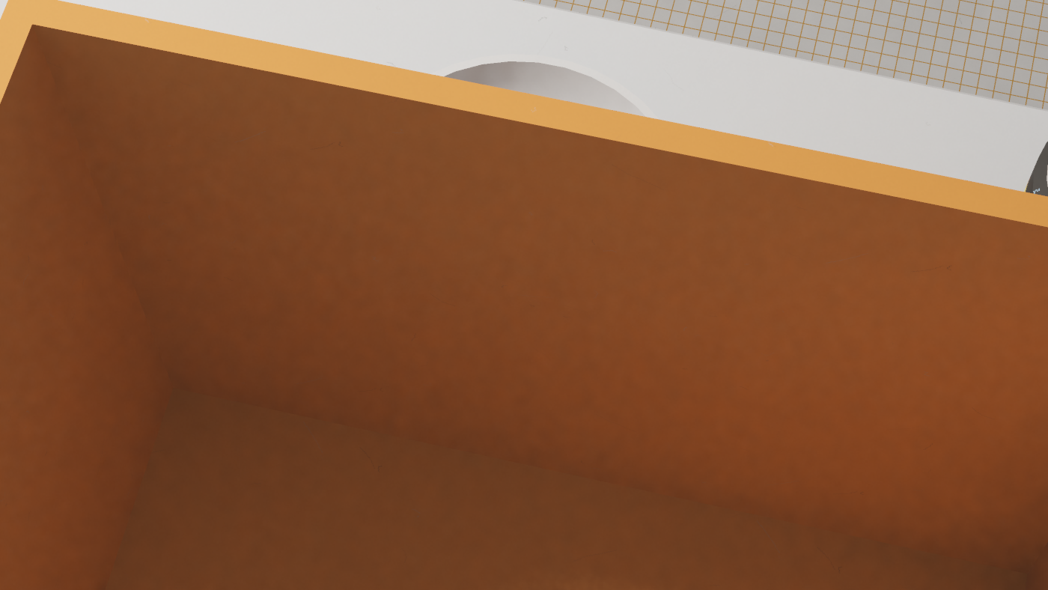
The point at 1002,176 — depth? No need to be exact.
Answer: About 736 millimetres.
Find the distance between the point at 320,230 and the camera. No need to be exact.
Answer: About 567 millimetres.
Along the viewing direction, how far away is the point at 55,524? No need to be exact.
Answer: About 602 millimetres.
